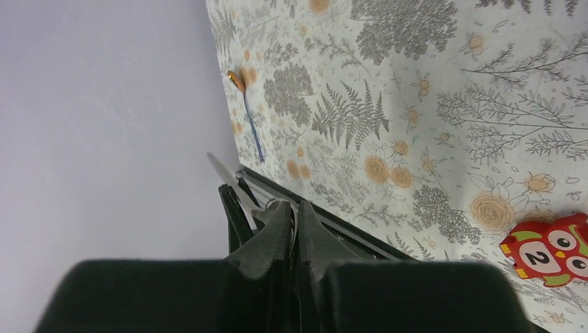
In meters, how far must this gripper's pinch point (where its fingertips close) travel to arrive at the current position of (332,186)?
0.36

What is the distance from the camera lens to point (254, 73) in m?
0.58

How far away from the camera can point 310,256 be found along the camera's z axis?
8.0 centimetres

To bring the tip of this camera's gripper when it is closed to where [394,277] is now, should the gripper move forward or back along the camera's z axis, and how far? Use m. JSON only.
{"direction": "back", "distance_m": 0.117}

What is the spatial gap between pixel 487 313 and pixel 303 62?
0.46 meters

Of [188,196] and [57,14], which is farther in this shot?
[188,196]

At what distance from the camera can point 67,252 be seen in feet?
2.18

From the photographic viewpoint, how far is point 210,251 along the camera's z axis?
34.81 inches

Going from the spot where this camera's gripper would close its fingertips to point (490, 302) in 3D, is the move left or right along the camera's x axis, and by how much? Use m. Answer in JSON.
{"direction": "right", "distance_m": 0.021}

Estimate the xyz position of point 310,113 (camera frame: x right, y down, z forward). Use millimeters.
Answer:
(22, -91, 484)

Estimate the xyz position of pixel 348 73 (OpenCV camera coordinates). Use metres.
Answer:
(0.067, -0.125, 0.388)

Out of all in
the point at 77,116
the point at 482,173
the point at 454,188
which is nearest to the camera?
the point at 482,173

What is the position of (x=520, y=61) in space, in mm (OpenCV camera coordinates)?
(179, -87, 237)

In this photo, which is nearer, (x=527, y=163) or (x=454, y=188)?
(x=527, y=163)

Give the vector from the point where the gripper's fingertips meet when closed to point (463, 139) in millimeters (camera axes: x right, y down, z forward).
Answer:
(166, -49, 146)

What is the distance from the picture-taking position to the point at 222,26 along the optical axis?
62.8cm

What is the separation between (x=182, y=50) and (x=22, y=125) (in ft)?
1.14

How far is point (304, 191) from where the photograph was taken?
58.1 cm

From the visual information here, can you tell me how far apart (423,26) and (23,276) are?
861 millimetres

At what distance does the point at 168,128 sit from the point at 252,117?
227 mm

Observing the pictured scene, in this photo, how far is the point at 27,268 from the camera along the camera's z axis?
0.63 m

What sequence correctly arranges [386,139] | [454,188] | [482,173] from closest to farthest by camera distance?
[482,173] < [454,188] < [386,139]

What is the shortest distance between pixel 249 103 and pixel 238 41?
0.12 metres

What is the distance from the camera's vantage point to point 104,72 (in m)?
0.62

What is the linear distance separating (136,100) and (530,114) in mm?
707

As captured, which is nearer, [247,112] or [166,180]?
[247,112]

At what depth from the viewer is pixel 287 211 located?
0.12 meters
